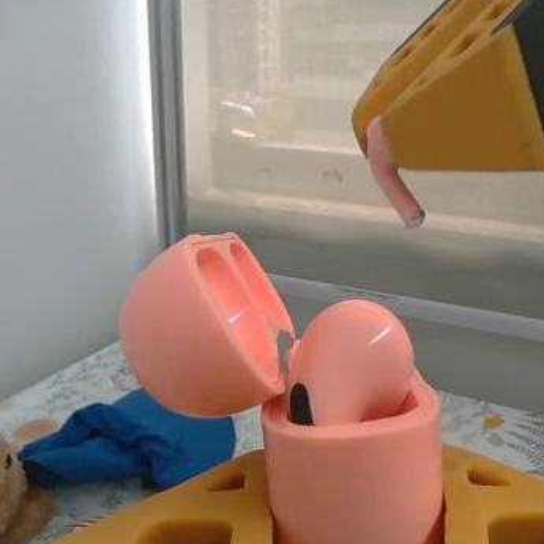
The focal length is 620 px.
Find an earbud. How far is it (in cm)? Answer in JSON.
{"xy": [350, 360], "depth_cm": 7.2}
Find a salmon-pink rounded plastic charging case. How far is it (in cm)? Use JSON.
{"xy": [355, 475], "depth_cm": 6.5}
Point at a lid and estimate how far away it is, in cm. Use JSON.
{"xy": [204, 320], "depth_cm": 6.7}
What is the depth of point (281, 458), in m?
0.07
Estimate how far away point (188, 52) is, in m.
0.83
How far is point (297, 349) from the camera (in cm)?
7.7
